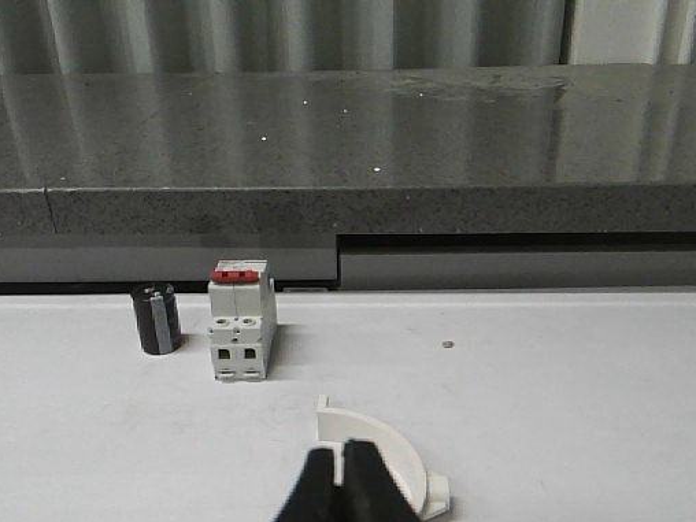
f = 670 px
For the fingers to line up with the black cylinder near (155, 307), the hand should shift 13.7 cm left.
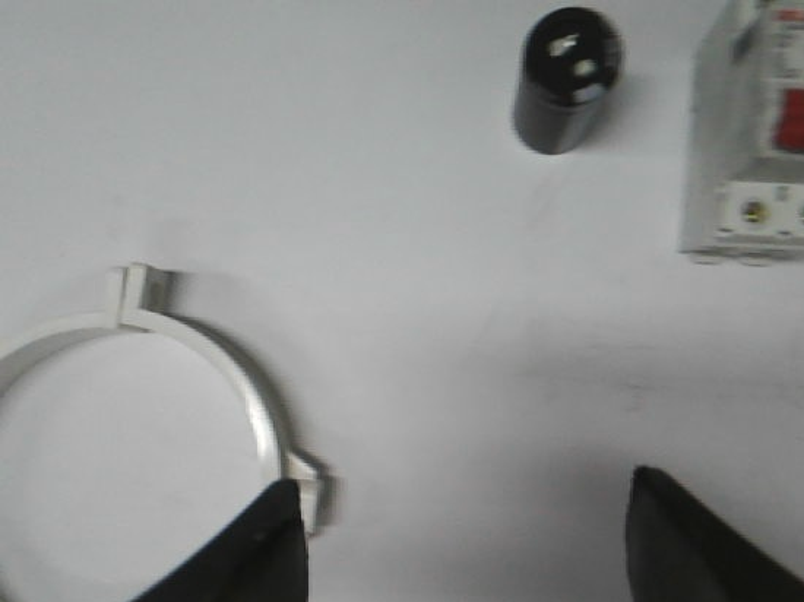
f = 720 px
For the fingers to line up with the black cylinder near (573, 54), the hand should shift 2.8 cm right.
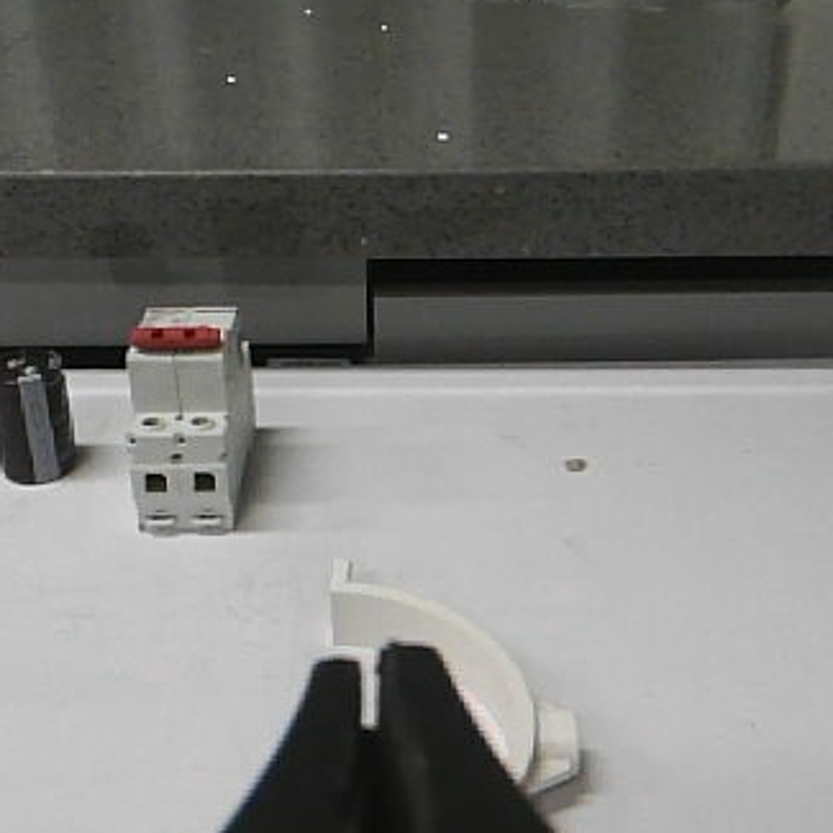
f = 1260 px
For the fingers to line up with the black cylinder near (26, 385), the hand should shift 13.6 cm left.
